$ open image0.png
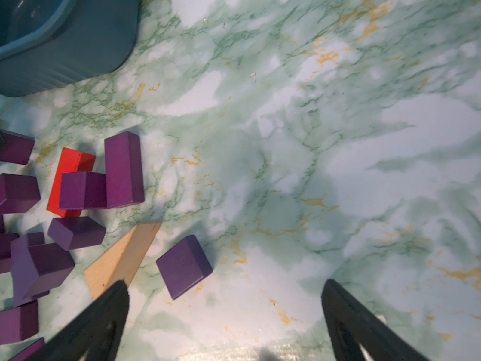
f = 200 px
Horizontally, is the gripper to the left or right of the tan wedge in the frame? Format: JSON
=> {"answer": "right"}
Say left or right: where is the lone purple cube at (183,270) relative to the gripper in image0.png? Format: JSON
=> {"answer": "left"}
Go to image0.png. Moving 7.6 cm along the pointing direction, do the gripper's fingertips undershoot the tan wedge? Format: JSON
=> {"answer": false}
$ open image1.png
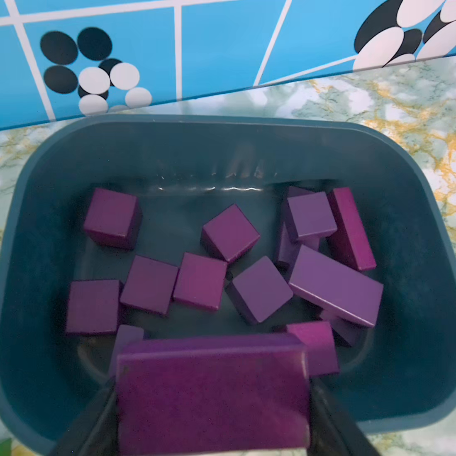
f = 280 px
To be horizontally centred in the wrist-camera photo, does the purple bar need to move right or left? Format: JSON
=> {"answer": "left"}
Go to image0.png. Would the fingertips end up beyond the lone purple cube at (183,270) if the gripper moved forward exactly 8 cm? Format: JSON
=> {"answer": true}
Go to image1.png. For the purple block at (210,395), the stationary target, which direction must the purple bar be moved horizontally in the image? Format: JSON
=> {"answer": "left"}
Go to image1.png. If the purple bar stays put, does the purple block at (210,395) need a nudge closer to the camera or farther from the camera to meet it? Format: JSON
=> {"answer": "farther"}
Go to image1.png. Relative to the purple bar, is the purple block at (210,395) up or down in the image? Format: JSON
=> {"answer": "down"}
